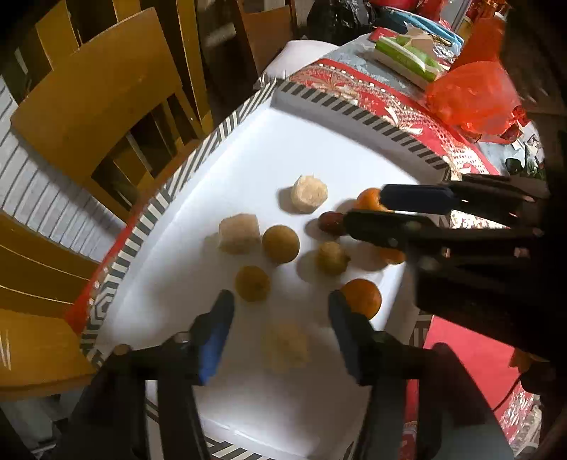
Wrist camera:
Please compare the spot at (397, 312) and the spot at (152, 103) and say which is nearer to the camera. The spot at (397, 312).
Is it the spot at (143, 145) or the spot at (310, 388) that's closer to the camera? The spot at (310, 388).
Give me the depth of the spot at (370, 113). About 19.0cm.
which is nearer, the spot at (392, 284) or the spot at (222, 358) The spot at (222, 358).
How far does the spot at (143, 145) sit from the spot at (310, 388)? About 86.1cm.
Any idea how far the spot at (397, 312) is from the spot at (370, 113)? About 19.8cm.
In the actual world, the spot at (392, 284) is how far from the spot at (152, 103)? About 58.8cm.
